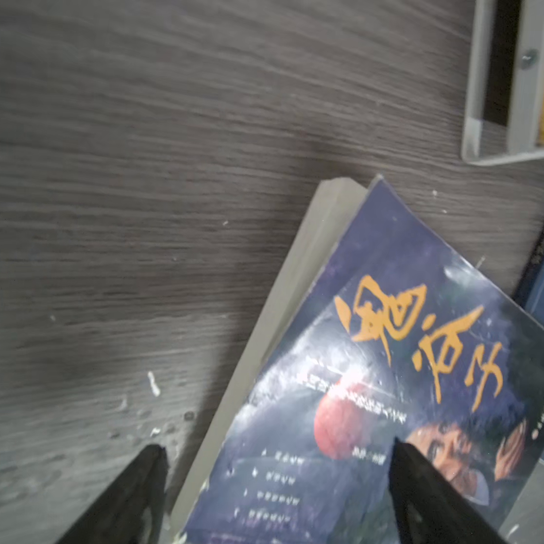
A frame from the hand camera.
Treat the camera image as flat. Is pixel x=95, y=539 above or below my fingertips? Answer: below
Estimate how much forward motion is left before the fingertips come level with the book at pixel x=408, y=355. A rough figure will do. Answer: 2 in
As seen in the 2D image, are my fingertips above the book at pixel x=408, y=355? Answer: no
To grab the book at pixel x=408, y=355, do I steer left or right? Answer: right
